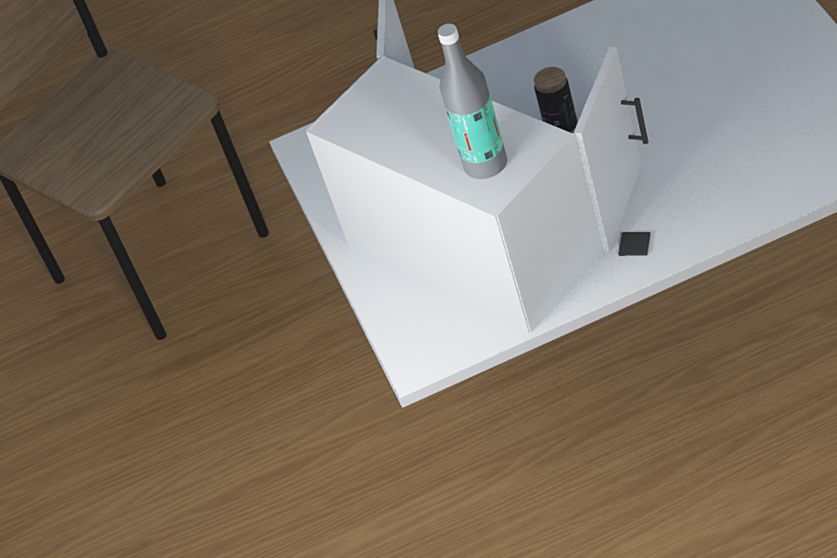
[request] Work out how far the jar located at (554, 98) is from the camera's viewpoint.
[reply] From where the picture was taken, the jar located at (554, 98) is about 3.87 meters away.
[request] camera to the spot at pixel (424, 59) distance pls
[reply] The z-distance from the camera to the spot at pixel (424, 59) is 5.53 meters.
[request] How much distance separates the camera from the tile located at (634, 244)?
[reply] The camera is separated from the tile located at (634, 244) by 3.71 meters.
